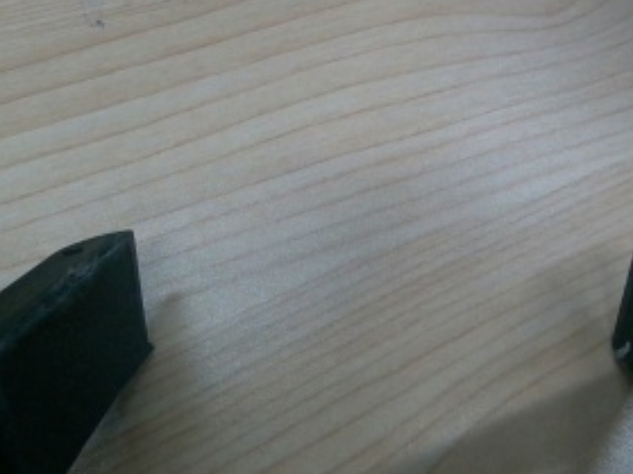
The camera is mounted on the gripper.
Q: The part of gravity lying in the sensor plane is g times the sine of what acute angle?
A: 24 degrees
